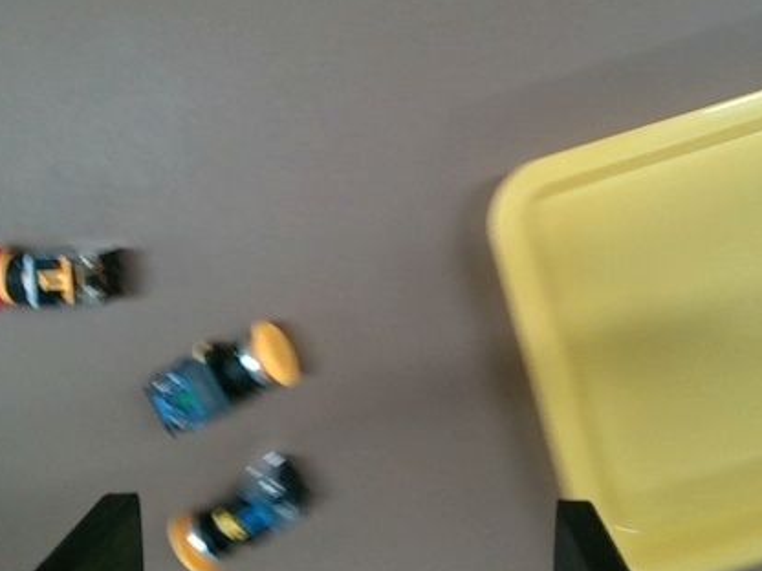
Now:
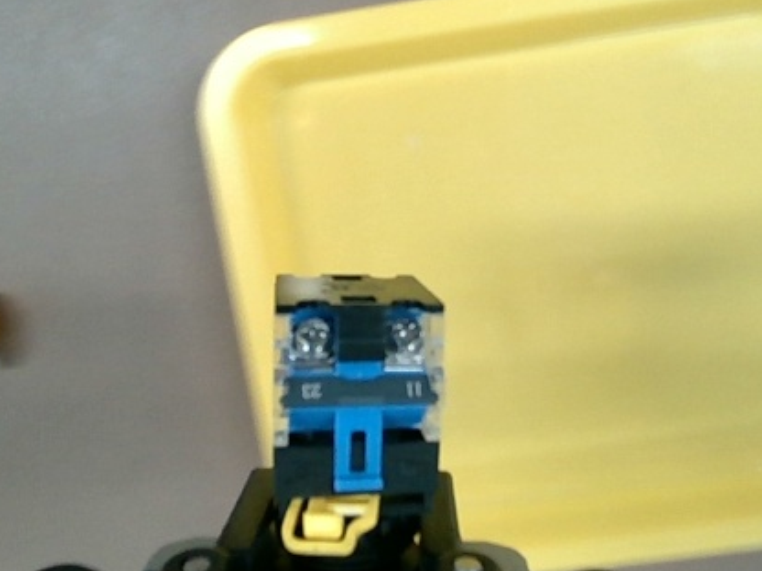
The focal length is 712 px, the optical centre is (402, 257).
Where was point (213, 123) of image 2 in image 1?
[502, 237]
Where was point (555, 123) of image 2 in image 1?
[742, 195]
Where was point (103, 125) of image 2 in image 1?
[392, 249]
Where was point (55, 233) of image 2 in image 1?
[360, 339]
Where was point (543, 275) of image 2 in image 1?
[748, 312]
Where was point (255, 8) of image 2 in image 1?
[503, 143]
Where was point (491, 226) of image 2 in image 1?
[704, 280]
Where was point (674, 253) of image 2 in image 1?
out of view
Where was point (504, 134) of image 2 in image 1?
[705, 209]
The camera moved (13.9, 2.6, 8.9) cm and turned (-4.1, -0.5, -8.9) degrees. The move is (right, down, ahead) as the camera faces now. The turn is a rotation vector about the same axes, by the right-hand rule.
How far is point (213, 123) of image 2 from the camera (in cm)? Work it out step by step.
Match in image 1: (502, 237)
Lens distortion: small
With the camera's turn undone = (502, 237) rotated by (4.1, 0.5, 8.9) degrees = (515, 202)
Parallax in x = 515 - 213 = 302 px
Pixels from centre = 515 - 402 = 113 px
Depth = (focal length * move right - pixels from centre * move ahead) / parallax = (712 * 13.9 - 113 * 8.9) / 302 = (9896.8 - 1005.7) / 302 = 8891.1 / 302 = 29.4 cm
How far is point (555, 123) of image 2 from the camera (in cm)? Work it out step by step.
Match in image 1: (742, 195)
Lens distortion: small
With the camera's turn undone = (742, 195) rotated by (4.1, 0.5, 8.9) degrees = (761, 198)
Parallax in x = 761 - 555 = 206 px
Pixels from centre = 761 - 402 = 359 px
Depth = (focal length * move right - pixels from centre * move ahead) / parallax = (712 * 13.9 - 359 * 8.9) / 206 = (9896.8 - 3195.1) / 206 = 6701.7 / 206 = 32.5 cm
